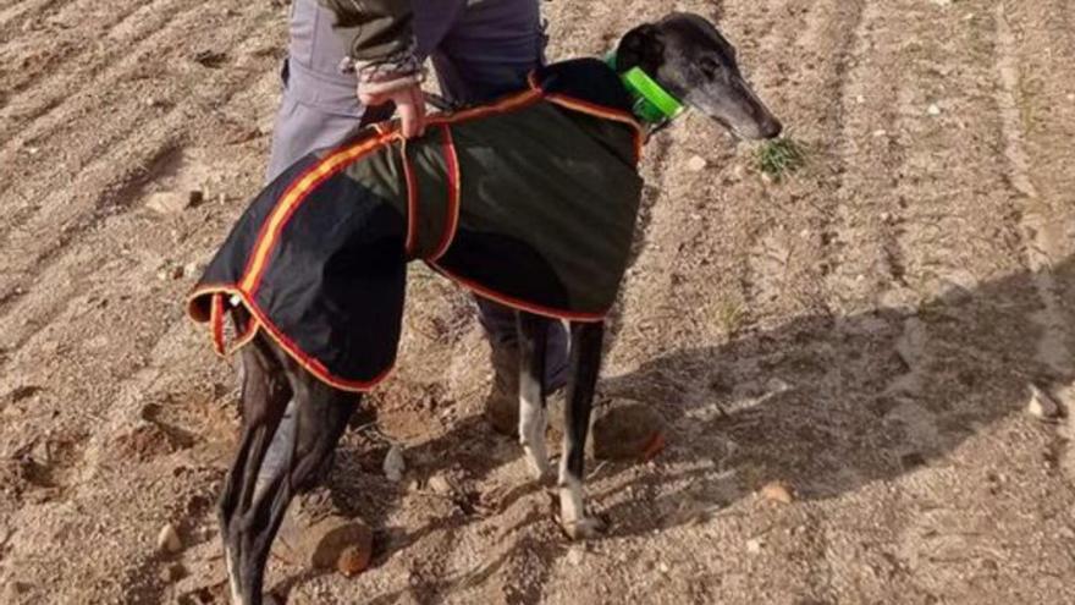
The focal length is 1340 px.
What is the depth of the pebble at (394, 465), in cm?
385.7
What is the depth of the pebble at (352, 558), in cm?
347.3
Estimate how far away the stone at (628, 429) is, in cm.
388.9
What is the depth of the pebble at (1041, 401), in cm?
414.1
